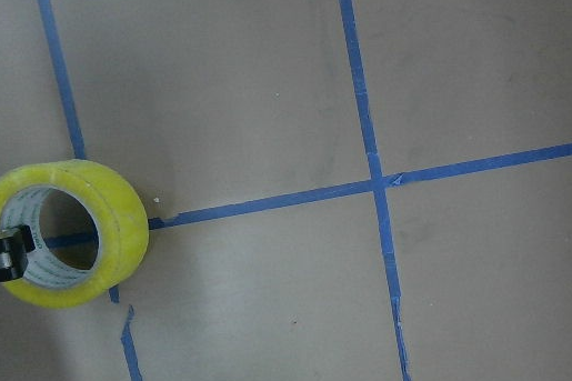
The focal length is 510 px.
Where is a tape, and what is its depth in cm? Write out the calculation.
Position in the image: (53, 284)
Edge pixels: (65, 161), (81, 303)
Size in pixels = sqrt((81 - 65)^2 + (303 - 161)^2) = 143 px
Actual size: about 11.3 cm
Distance = focal length * actual size / size in pixels = 510 * 11.3 / 143 = 40.3 cm
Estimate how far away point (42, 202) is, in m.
0.444
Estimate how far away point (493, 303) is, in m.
0.462
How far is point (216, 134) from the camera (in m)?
0.436
